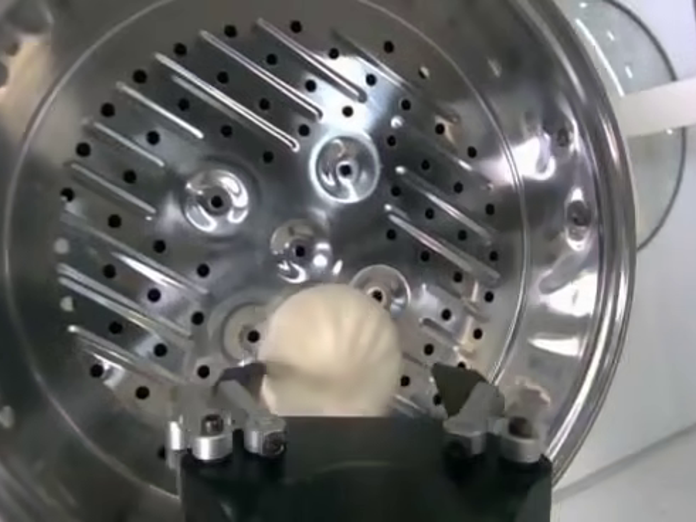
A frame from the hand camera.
Looking through the camera, pixel 461,295 is about 11.1in away.
Pixel 261,158 has a depth from the camera of 9.6in.
A straight line from pixel 268,490 to pixel 190,233 would be 5.7in long.
